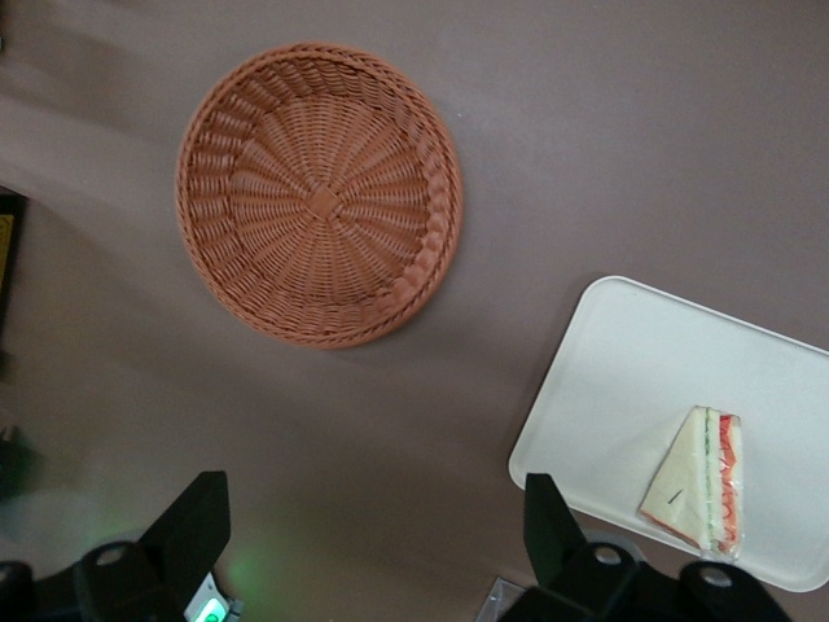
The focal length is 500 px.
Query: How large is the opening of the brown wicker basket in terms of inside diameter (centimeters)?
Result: Approx. 27 centimeters.
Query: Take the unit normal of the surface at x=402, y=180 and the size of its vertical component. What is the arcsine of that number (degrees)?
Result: Approx. 84 degrees.
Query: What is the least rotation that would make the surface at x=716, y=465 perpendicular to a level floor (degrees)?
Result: Approx. 43 degrees.
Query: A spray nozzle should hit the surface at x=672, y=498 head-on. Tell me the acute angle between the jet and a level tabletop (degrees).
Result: Approx. 8 degrees.
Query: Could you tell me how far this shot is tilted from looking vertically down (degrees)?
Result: Approx. 14 degrees.
